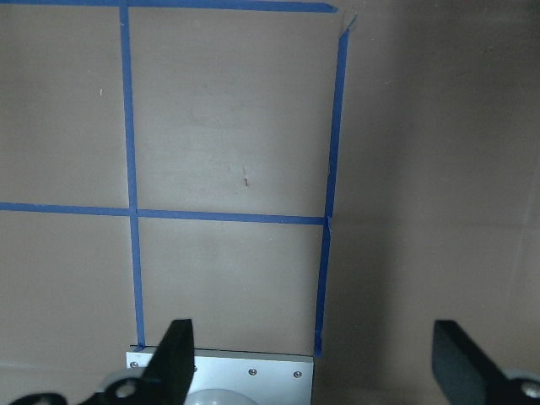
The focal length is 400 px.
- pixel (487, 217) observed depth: 47.3 cm
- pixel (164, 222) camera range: 48.3 cm
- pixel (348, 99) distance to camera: 44.1 cm
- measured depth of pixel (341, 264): 49.3 cm
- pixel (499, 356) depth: 52.4 cm
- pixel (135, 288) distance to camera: 50.8 cm
